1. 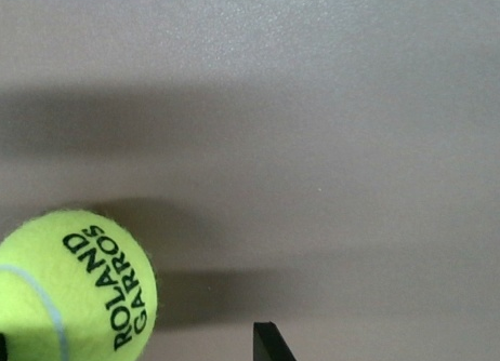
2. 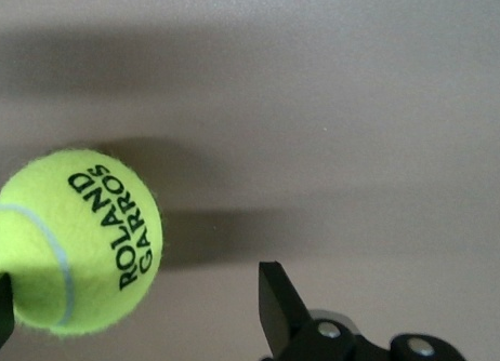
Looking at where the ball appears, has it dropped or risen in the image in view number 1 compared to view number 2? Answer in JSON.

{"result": "dropped"}

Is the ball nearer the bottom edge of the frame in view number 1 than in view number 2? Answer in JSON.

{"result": "yes"}

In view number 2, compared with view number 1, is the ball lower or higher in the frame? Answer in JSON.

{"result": "higher"}

